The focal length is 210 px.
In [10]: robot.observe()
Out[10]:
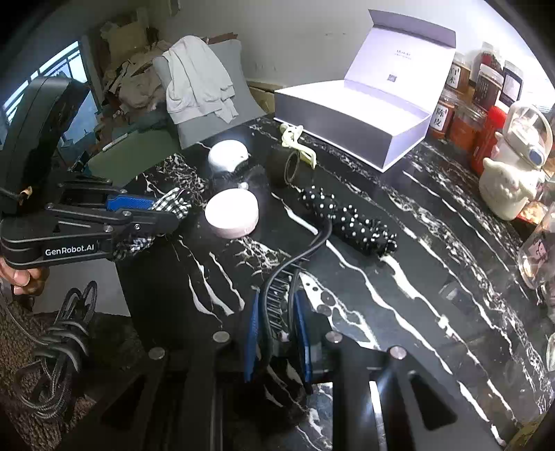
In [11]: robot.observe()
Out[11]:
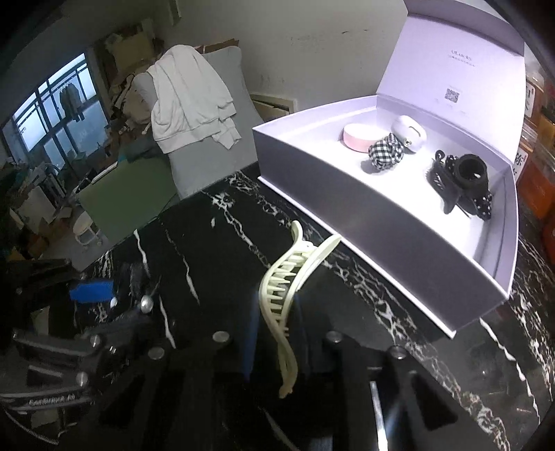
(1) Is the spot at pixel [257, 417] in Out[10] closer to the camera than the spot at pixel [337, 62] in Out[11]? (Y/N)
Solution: Y
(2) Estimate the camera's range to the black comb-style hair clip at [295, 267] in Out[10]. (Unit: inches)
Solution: roughly 6.0 inches
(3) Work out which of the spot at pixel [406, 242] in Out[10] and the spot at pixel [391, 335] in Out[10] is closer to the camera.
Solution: the spot at pixel [391, 335] in Out[10]
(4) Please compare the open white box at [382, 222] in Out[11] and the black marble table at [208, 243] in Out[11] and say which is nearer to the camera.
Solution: the open white box
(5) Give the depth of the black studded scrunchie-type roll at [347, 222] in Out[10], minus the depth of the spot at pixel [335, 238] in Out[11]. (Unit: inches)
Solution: 1.1 inches
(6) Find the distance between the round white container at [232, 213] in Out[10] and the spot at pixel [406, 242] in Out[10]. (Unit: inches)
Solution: roughly 6.9 inches
